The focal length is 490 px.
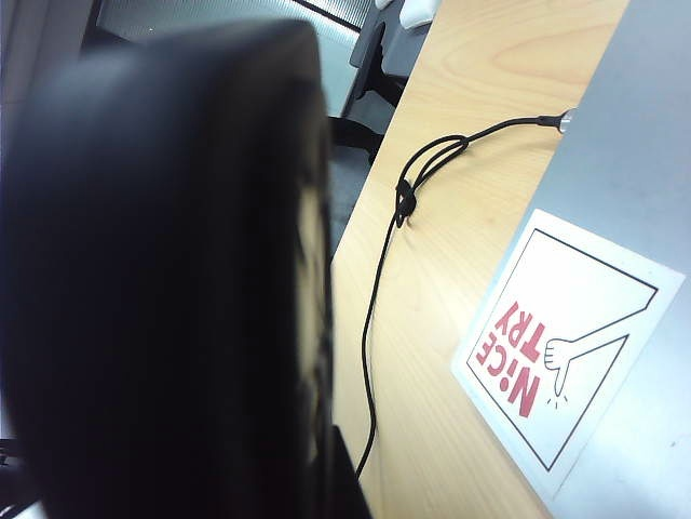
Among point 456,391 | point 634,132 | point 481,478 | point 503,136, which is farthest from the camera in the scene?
point 503,136

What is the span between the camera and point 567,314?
7.81 inches

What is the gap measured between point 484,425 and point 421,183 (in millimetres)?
246

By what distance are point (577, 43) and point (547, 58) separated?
26 mm

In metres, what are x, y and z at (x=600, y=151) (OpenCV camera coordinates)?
(0.105, -0.045, 0.209)

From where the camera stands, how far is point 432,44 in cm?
54.5

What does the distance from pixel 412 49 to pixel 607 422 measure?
7.545 ft

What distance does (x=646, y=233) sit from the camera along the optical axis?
175mm

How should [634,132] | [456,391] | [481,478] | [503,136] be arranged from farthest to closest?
[503,136]
[456,391]
[481,478]
[634,132]

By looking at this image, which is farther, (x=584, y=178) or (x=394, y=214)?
(x=394, y=214)

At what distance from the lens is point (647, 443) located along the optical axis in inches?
5.93

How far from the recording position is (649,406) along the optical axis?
0.154 meters

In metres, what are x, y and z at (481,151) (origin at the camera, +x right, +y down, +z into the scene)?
(0.094, -0.077, 0.357)

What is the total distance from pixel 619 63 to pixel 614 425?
0.152m

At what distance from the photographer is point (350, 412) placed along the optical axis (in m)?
0.434

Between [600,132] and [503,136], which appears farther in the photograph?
[503,136]

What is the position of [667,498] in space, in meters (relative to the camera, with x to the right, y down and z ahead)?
(0.090, 0.069, 0.139)

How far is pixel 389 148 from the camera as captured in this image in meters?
0.573

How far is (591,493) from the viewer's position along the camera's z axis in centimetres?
16.4

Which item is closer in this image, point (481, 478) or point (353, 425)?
point (481, 478)

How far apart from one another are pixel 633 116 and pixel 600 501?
0.144 meters

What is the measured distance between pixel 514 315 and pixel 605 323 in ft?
0.173

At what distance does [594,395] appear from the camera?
6.87 inches
